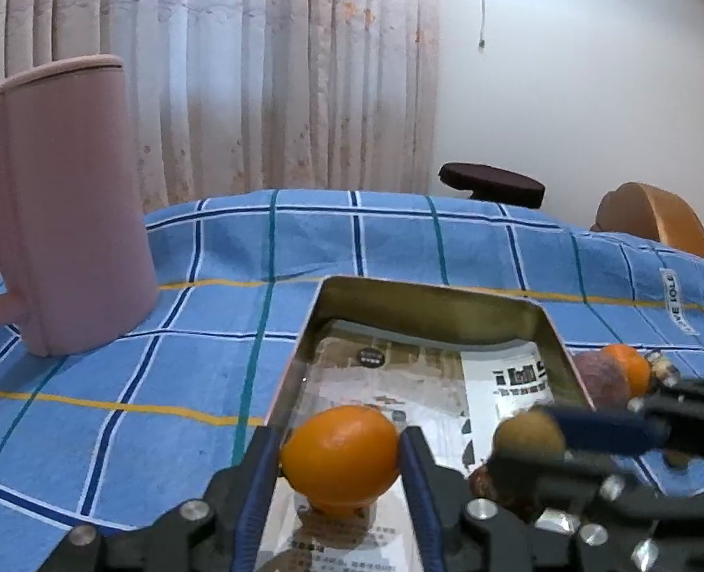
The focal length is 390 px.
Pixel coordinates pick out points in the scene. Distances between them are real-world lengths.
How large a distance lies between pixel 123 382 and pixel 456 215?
324 mm

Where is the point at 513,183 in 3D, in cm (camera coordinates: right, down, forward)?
(86.6, -57.8, 190.4)

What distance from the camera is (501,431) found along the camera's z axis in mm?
122

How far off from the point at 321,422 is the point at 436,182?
8.422 feet

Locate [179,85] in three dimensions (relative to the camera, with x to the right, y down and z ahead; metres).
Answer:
(-0.458, -0.570, 0.877)

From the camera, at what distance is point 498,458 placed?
0.11m

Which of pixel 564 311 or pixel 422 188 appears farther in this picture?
pixel 422 188

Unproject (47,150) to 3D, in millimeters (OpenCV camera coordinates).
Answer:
(-194, -98, 180)

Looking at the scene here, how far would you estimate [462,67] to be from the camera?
7.063 ft

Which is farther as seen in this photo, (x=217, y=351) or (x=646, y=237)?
(x=646, y=237)

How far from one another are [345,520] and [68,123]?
28.4cm

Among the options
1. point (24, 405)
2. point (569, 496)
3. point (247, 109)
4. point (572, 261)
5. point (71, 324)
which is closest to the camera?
point (569, 496)

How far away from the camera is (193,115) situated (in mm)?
985

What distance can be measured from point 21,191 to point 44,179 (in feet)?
0.06

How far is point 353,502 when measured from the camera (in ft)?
0.36

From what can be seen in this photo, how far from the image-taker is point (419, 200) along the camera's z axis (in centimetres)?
38.5

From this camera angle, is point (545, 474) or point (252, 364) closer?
point (545, 474)

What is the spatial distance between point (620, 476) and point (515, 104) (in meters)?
2.60

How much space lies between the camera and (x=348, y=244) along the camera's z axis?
351 mm

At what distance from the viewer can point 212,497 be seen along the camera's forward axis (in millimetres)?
77

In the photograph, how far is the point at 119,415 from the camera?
0.587 ft

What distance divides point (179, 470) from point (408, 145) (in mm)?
2212

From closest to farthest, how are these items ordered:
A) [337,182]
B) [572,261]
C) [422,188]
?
[572,261]
[337,182]
[422,188]
